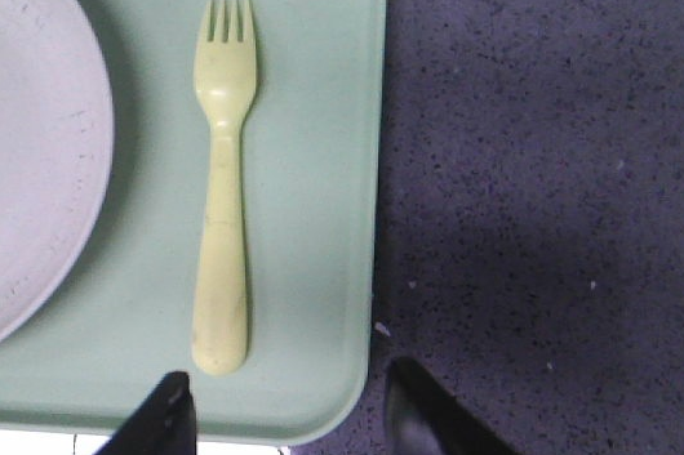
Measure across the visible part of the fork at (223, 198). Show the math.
True size ≈ 15.6 cm
Edge pixels: (222, 374), (225, 0)
Apparent size = √((225 − 222)² + (374 − 0)²) = 374 px
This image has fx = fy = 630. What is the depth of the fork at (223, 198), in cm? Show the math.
Depth = focal length × true size / apparent size = 630 × 15.6 / 374 = 26.3 cm
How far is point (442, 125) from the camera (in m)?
0.267
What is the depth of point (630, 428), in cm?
25.5
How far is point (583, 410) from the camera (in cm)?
25.6
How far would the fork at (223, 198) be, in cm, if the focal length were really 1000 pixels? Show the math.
Depth = focal length × true size / apparent size = 1000 × 15.6 / 374 = 41.7 cm
